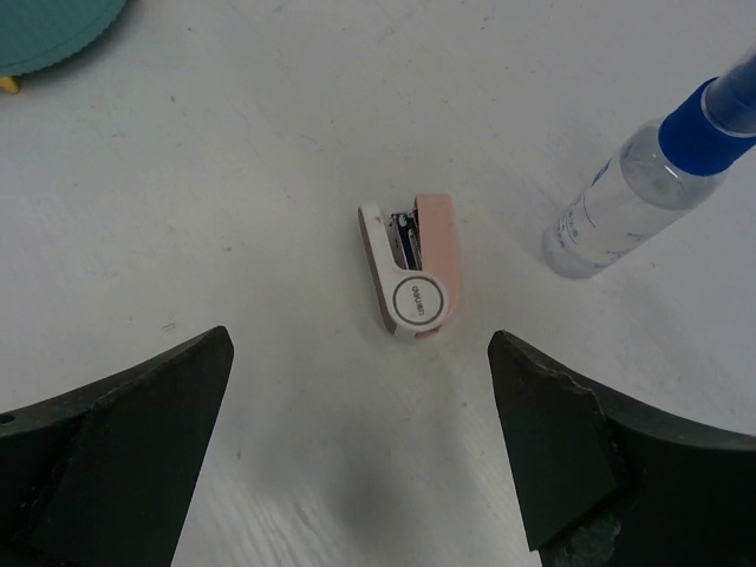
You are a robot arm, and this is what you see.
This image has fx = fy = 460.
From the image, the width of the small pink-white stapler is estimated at 3.8 cm.
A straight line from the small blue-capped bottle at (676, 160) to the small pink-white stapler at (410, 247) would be 10.1 cm long.
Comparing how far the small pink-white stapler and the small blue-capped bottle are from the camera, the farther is the small pink-white stapler.
